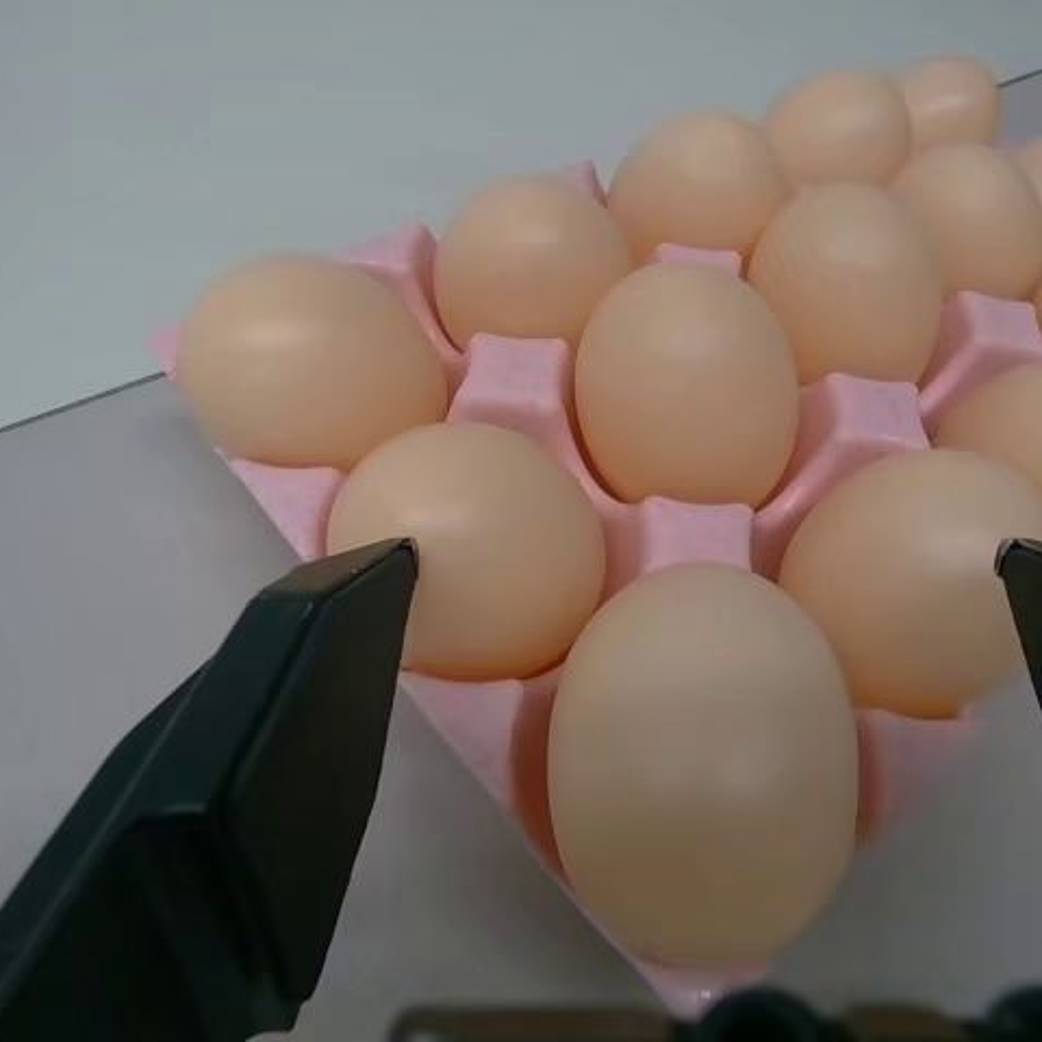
**Question:** How far should the jaws open to grab the corner egg in cm?
**Answer:** 3.4 cm.

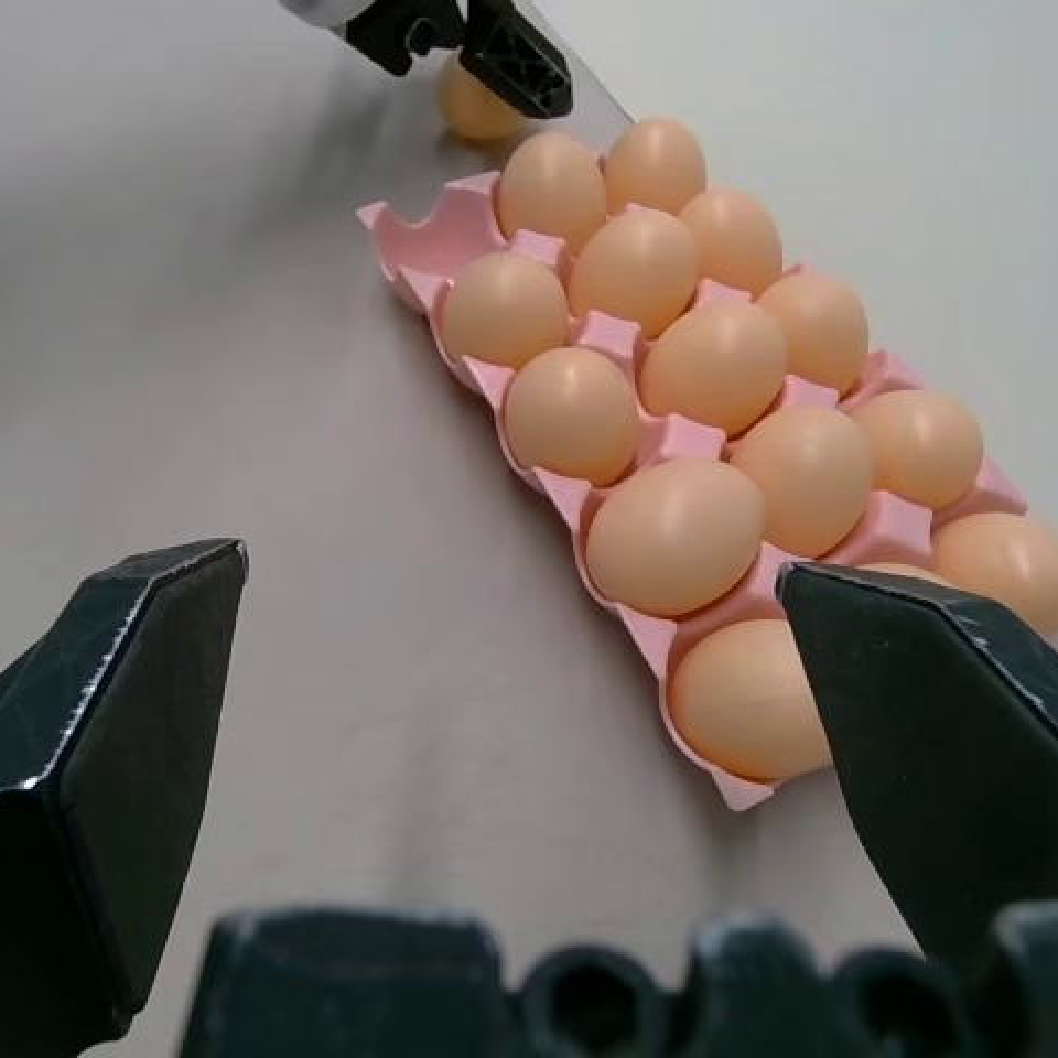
**Question:** How far should the jaws open to grab the loose egg in cm?
**Answer:** 2.3 cm.

